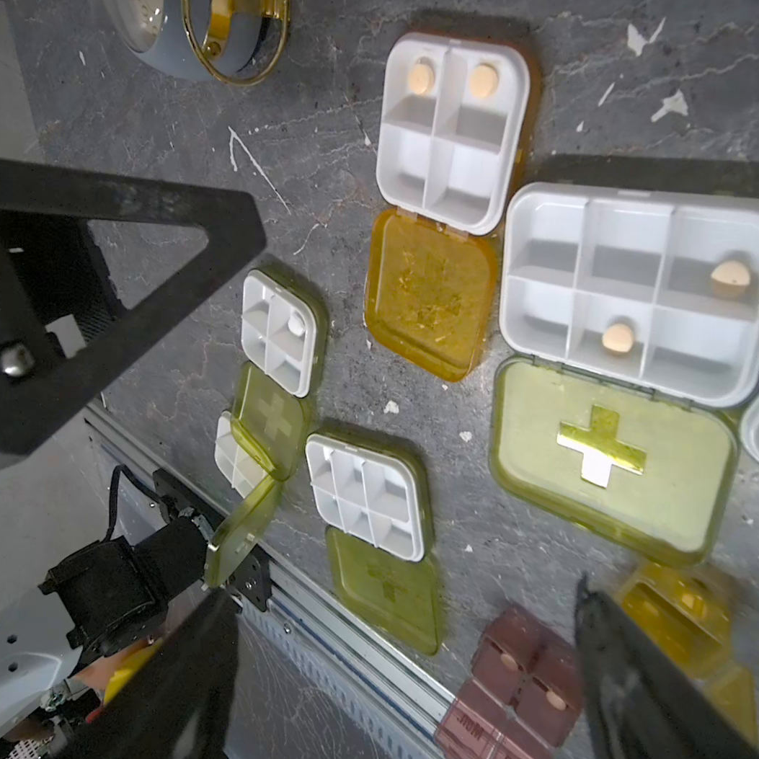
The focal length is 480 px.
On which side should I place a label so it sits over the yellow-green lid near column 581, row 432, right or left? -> right
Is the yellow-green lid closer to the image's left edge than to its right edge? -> no
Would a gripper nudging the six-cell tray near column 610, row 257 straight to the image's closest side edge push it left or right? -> right
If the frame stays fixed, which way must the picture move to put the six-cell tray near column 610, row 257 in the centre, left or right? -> left
